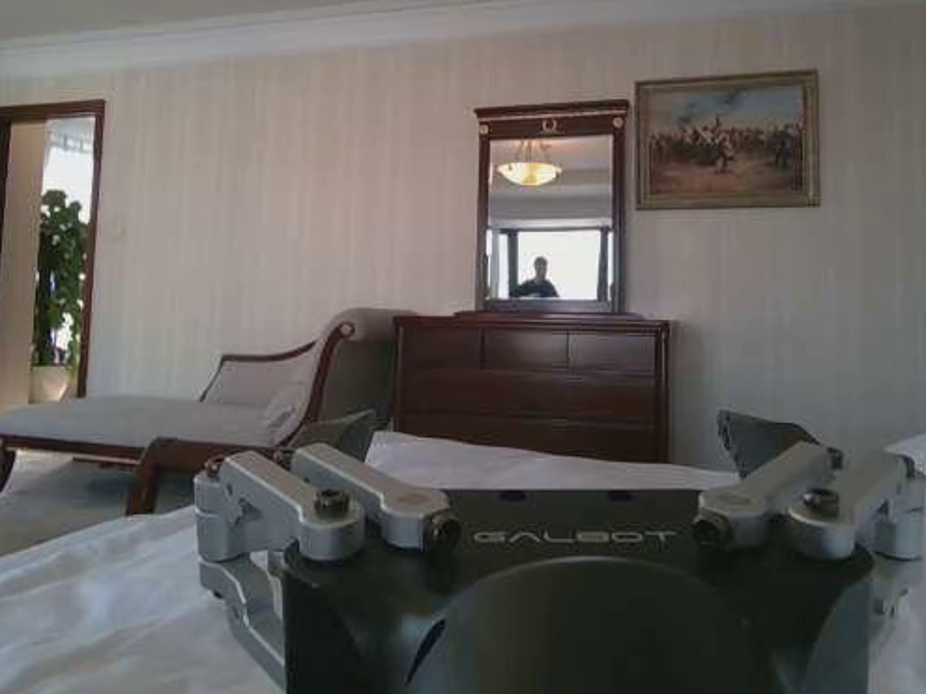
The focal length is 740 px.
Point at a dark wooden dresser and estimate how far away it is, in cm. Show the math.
Pixel: (530, 386)
Endpoints: (396, 372), (669, 391)
Apparent size = sqrt((669 - 396)**2 + (391 - 372)**2) = 274 px
True size ~ 113.2 cm
Distance = focal length * true size / apparent size = 740 * 113.2 / 274 = 305.7 cm
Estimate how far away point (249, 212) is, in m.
3.91
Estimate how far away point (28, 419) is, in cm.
330.6
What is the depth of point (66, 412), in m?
3.34
